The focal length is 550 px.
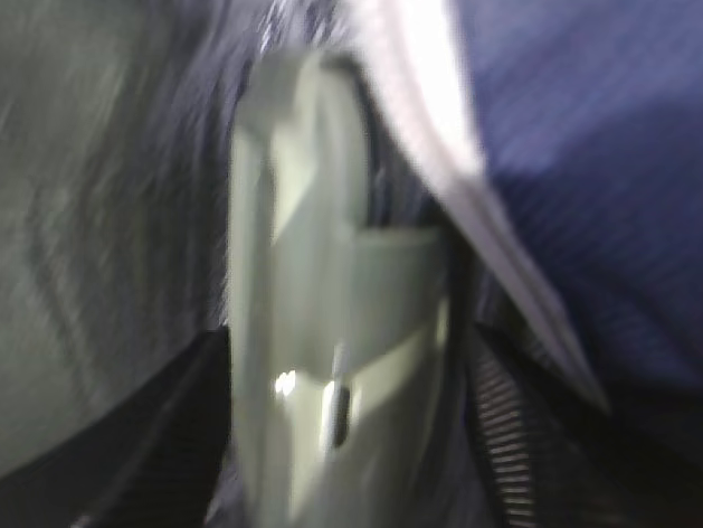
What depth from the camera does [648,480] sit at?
0.07 meters

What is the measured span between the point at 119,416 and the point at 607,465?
6.8 centimetres

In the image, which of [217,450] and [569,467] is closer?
[569,467]

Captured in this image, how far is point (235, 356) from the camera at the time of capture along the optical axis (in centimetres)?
10.4

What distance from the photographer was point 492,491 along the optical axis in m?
0.09

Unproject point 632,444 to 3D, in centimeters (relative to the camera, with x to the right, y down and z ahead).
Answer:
(3.8, 2.4, 7.5)

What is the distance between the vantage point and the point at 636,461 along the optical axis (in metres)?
0.07

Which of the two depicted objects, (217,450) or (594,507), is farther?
(217,450)

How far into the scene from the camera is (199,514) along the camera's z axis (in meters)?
0.08

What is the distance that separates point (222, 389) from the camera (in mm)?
97

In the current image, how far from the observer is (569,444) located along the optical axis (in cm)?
7.5

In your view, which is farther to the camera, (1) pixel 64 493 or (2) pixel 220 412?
(2) pixel 220 412

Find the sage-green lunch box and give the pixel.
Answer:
(329, 321)

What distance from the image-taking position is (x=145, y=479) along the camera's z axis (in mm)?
68

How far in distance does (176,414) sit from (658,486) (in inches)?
2.54

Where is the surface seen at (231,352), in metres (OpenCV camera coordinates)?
(-0.022, 0.017, 0.104)

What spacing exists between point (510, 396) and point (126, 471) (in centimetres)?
5.7
